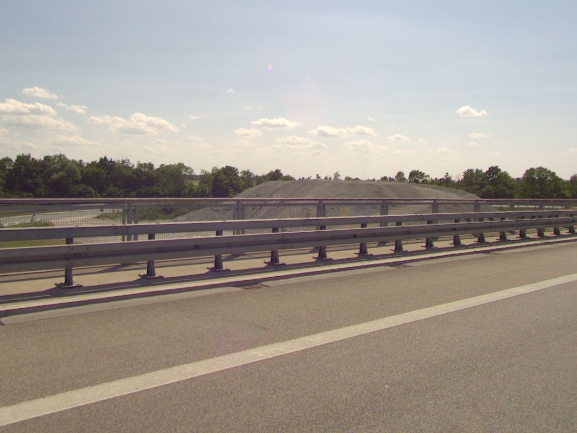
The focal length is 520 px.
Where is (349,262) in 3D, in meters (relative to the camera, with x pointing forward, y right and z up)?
(10.55, 1.16, -0.86)

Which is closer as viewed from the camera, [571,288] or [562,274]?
[571,288]

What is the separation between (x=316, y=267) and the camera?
9.71 meters

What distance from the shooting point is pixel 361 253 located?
1168cm

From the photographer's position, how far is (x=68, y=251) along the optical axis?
22.6 ft

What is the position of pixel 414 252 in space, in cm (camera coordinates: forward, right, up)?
(1242, 283, -77)

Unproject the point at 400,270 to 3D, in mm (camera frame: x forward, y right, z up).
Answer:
(10219, 2081, -969)

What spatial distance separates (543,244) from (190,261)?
11134 mm

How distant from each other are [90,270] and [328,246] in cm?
582

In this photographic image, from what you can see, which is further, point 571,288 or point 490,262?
point 490,262

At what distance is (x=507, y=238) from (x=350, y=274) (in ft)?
27.9

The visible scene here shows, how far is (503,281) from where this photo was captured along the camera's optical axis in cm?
927

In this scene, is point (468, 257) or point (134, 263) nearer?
point (134, 263)

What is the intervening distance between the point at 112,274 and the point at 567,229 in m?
18.0

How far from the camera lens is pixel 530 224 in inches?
662

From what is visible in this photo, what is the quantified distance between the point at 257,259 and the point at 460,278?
3.60 meters

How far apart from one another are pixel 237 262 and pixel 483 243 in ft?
25.9

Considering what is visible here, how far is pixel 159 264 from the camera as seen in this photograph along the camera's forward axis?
8936 millimetres

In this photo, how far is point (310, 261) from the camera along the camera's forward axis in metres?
10.4

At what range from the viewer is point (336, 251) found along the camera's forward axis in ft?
38.6

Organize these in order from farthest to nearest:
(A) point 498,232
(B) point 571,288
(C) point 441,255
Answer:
(A) point 498,232 → (C) point 441,255 → (B) point 571,288

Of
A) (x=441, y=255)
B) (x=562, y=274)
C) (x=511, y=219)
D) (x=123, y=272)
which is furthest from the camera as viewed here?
(x=511, y=219)

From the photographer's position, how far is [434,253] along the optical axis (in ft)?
41.0
